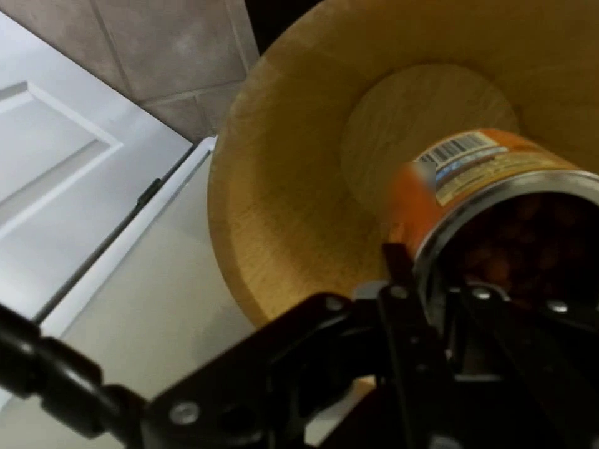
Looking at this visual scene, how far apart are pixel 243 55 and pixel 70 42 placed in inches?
15.72

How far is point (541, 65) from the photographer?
292 millimetres

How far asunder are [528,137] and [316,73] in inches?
7.94

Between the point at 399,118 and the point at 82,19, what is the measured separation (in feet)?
3.178

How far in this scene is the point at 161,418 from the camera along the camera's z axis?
8.2 cm

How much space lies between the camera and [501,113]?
1.215 ft

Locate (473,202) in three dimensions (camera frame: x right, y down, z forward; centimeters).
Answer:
(5.6, -0.7, 14.3)

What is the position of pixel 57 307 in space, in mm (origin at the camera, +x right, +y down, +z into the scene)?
(-318, 109, 625)

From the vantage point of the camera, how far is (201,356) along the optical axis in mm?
523

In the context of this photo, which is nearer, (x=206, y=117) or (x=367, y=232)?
(x=367, y=232)

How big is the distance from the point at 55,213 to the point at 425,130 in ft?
2.052

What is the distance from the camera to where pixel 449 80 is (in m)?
0.365

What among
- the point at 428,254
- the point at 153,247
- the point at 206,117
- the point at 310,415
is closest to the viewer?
the point at 310,415

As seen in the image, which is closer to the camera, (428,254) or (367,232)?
(428,254)

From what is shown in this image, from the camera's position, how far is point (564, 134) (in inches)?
13.01

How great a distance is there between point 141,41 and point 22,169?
45.4cm

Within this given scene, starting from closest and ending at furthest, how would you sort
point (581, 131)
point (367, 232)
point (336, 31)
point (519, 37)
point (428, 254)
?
point (428, 254) < point (336, 31) < point (519, 37) < point (581, 131) < point (367, 232)

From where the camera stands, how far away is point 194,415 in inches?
3.31

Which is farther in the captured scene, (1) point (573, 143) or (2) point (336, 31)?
(1) point (573, 143)

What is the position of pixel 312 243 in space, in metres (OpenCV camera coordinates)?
(0.011, 0.015, 0.367)

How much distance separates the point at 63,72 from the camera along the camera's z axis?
1.060 meters

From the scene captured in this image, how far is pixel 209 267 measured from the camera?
25.58 inches

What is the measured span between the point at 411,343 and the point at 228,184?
0.199 meters
